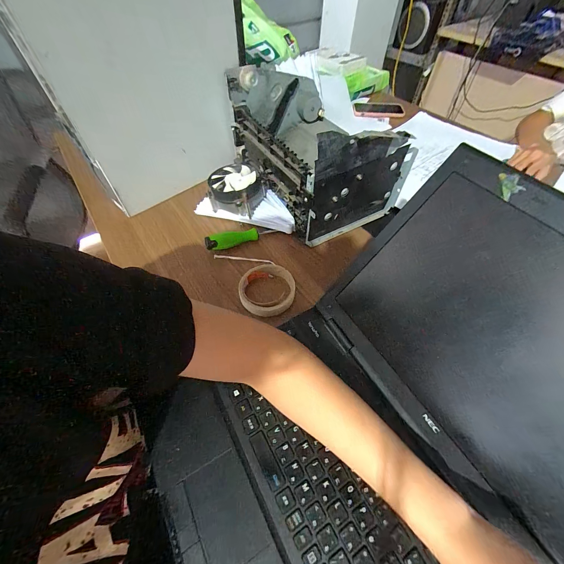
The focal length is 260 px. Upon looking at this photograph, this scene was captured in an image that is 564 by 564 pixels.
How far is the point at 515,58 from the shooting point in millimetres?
1217

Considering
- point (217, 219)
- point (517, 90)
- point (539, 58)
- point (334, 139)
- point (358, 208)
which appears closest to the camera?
point (334, 139)

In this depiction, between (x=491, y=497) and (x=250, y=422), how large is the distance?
0.777 ft

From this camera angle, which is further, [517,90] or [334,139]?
[517,90]

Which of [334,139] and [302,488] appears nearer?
[302,488]

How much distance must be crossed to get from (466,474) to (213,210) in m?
0.521

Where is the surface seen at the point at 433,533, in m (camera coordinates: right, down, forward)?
(0.118, 0.196, 0.204)

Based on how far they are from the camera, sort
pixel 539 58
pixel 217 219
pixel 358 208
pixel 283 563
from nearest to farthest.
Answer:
pixel 283 563 < pixel 358 208 < pixel 217 219 < pixel 539 58

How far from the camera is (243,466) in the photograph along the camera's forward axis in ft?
0.898

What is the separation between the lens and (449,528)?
20.1 cm

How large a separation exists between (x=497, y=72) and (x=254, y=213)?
167.6 centimetres

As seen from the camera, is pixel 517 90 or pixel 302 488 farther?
pixel 517 90

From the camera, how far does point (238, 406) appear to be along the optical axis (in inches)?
11.97

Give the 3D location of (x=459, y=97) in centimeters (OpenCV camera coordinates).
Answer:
(100.4, -104.0, 147.7)

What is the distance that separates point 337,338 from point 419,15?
2038 mm

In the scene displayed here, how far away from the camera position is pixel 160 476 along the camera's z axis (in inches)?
10.51

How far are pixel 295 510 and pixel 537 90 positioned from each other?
204.6 cm

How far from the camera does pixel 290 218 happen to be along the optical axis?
48.7 centimetres

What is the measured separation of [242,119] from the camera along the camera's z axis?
505 millimetres

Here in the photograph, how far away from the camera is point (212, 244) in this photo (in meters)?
0.465

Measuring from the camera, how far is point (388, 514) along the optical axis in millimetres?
250

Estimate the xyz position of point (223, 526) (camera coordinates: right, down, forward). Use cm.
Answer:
(-5.6, 23.1, 24.8)

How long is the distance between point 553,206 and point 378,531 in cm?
33.1
